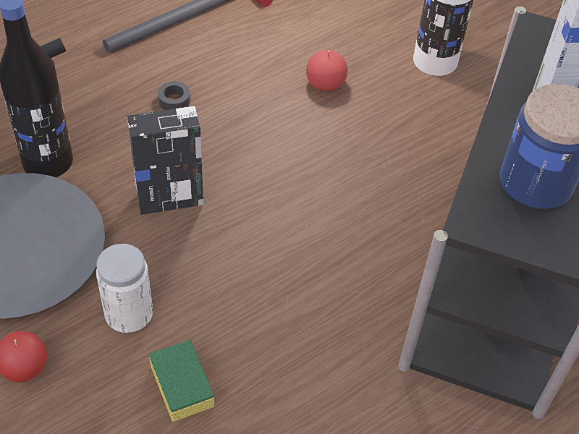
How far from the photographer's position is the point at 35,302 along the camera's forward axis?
1269 mm

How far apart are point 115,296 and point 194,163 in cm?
23.6

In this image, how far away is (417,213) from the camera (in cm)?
141.1

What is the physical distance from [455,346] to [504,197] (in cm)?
27.5

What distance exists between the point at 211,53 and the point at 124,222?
379mm

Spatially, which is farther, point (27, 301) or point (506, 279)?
point (27, 301)

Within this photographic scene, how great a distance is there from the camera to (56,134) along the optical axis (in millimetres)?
1363

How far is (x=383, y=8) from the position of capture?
5.569 ft

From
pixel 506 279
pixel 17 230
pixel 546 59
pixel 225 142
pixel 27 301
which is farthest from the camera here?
pixel 225 142

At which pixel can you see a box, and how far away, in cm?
(166, 159), 130.6 cm

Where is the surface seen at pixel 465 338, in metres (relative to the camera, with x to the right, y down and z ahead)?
(0.234, 0.162, 1.265)

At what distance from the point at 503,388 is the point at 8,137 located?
0.82 metres

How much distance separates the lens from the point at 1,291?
1290 mm

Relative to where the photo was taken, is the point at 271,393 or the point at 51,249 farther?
the point at 51,249

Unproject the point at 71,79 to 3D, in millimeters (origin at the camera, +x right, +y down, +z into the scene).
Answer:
(-355, -223, 1551)

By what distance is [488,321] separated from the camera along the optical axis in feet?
3.68

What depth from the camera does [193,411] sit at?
118.6 cm

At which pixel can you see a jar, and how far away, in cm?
(124, 288), 118.1 cm

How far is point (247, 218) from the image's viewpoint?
1.39m
